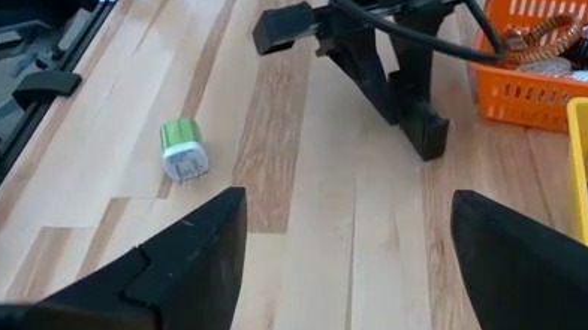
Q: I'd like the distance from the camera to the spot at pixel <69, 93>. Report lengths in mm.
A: Roughly 439 millimeters
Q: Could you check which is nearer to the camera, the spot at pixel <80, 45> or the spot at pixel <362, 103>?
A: The spot at pixel <362, 103>
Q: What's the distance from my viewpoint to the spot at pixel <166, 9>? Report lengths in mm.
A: Roughly 516 millimeters
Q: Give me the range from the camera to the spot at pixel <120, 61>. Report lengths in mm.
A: Roughly 465 millimeters
